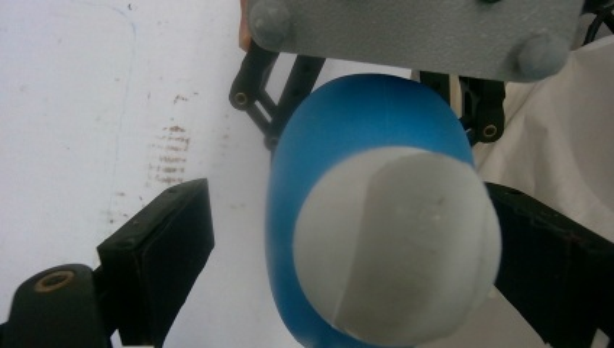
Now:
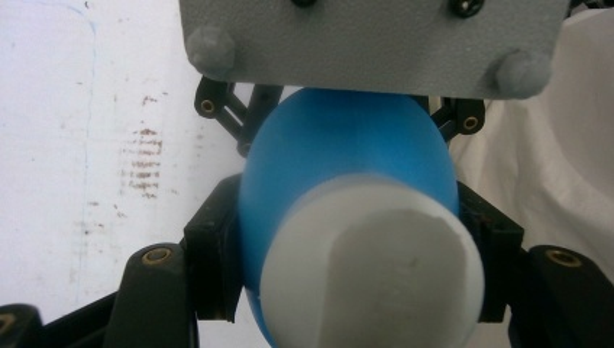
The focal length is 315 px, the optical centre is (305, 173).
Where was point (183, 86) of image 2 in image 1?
[213, 87]
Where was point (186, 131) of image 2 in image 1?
[212, 130]
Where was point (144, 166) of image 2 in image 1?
[170, 161]
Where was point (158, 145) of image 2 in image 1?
[186, 142]
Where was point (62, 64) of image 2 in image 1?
[103, 61]
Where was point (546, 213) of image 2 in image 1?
hidden
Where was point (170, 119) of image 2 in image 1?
[198, 118]
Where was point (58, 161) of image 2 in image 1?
[91, 152]
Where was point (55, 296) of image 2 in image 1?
hidden
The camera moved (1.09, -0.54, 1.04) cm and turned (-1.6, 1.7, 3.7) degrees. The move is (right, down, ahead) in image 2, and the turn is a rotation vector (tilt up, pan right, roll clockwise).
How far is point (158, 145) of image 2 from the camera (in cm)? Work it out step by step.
Same point in image 1: (186, 142)
Lens distortion: small
Without the rotation = (186, 142) rotated by (1.6, -1.7, -3.7) degrees = (173, 141)
Shift in x = 173 − 158 = 15 px
Pixels from centre = 173 − 305 = -132 px
Depth = (focal length × move right − pixels from centre × move ahead) / shift = (315 × 1.09 − (-132) × 1.04) / 15 = (343.35 − (-137.28)) / 15 = 480.63 / 15 = 32.0 cm
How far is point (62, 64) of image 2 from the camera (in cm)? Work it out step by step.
Same point in image 1: (103, 61)
Lens distortion: small
Without the rotation = (103, 61) rotated by (1.6, -1.7, -3.7) degrees = (80, 63)
Shift in x = 80 − 62 = 18 px
Pixels from centre = 80 − 305 = -225 px
Depth = (focal length × move right − pixels from centre × move ahead) / shift = (315 × 1.09 − (-225) × 1.04) / 18 = (343.35 − (-234)) / 18 = 577.35 / 18 = 32.1 cm
